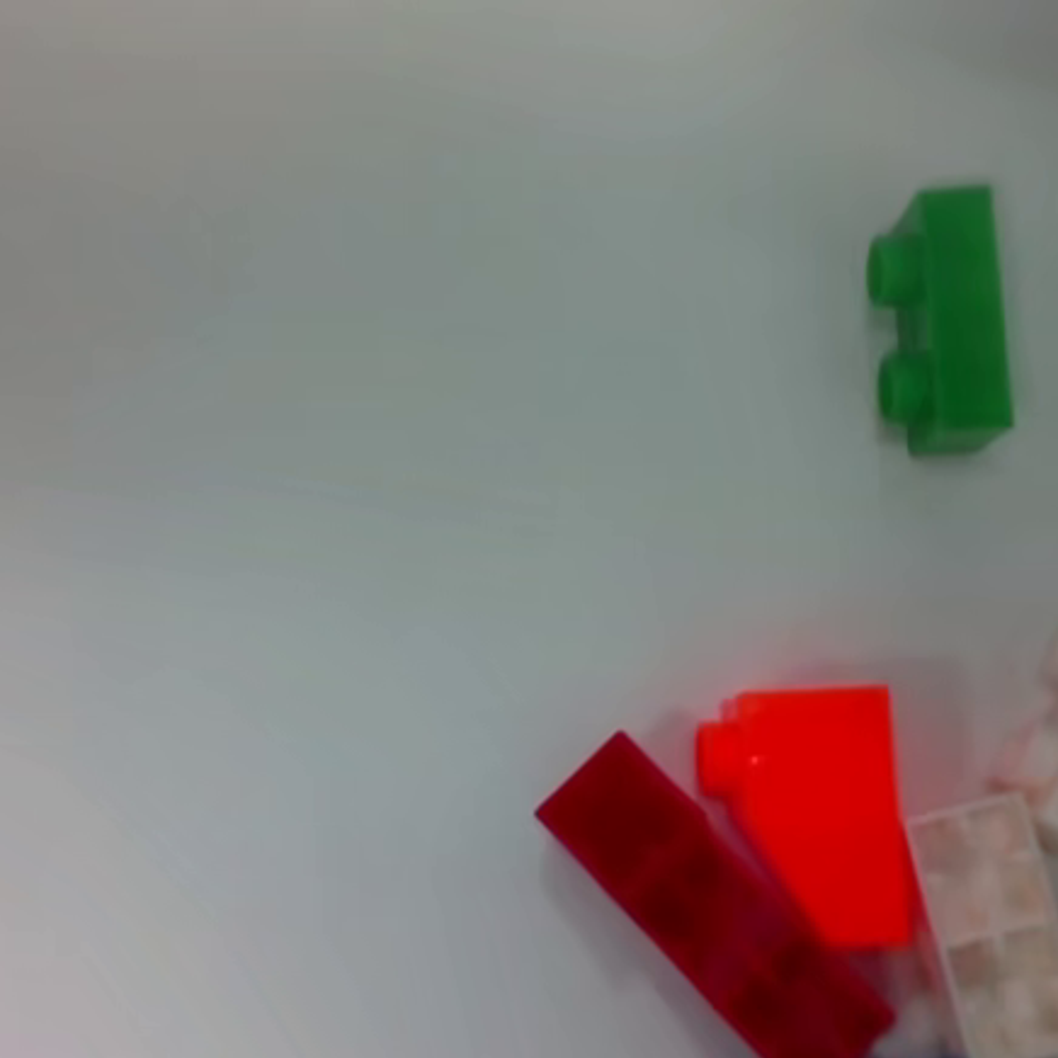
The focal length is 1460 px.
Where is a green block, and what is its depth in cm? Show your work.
Position in the image: (935, 272)
Endpoints: (925, 193), (950, 451)
Size in the image = sqrt((950 - 925)^2 + (451 - 193)^2) = 259 px
Physical size: about 3.3 cm
Depth = focal length * physical size / size in the image = 1460 * 3.3 / 259 = 18.6 cm
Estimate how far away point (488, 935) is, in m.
0.187
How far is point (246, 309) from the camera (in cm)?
19.6
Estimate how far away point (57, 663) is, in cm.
18.9
